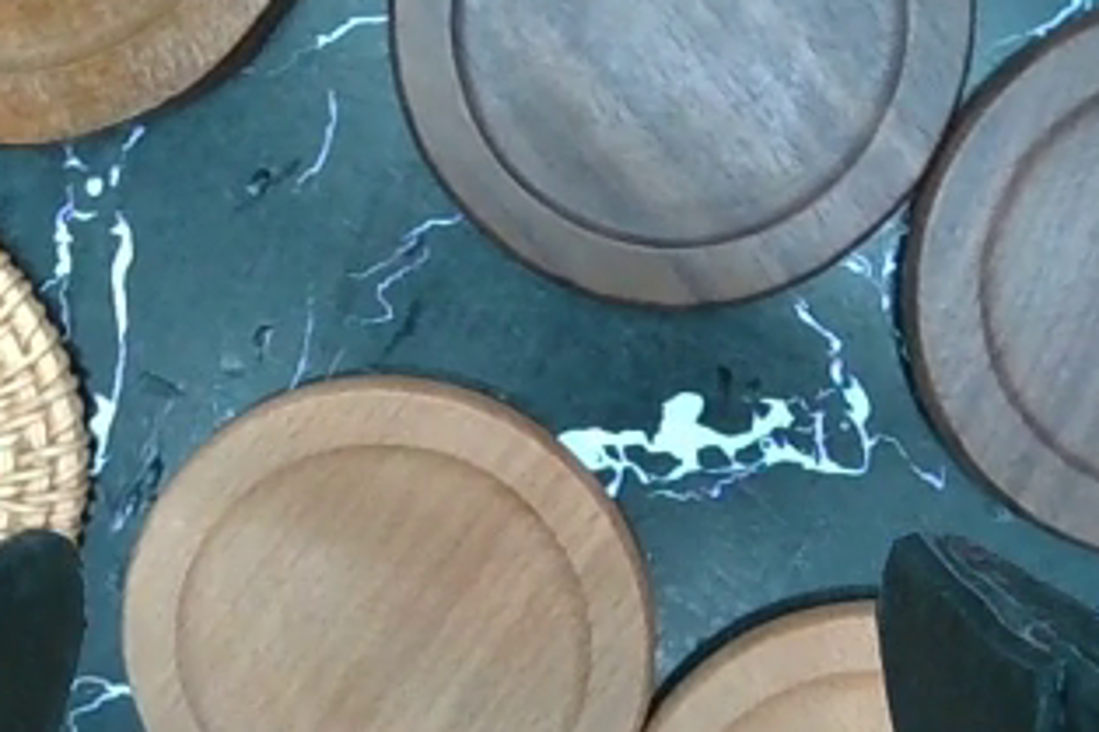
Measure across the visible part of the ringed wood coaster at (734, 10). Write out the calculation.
Actual size ≈ 8.8 cm
Opposite edges: (393, 10), (971, 10)
Size in pixels = 971 - 393 = 578 px
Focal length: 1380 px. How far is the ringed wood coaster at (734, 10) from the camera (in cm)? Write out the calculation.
Depth = focal length × actual size / size in pixels = 1380 × 8.8 / 578 = 21.0 cm
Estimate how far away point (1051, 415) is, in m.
0.219
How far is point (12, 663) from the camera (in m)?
0.129
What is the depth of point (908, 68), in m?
0.210
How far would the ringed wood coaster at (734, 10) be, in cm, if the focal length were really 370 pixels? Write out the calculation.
Depth = focal length × actual size / size in pixels = 370 × 8.8 / 578 = 5.6 cm
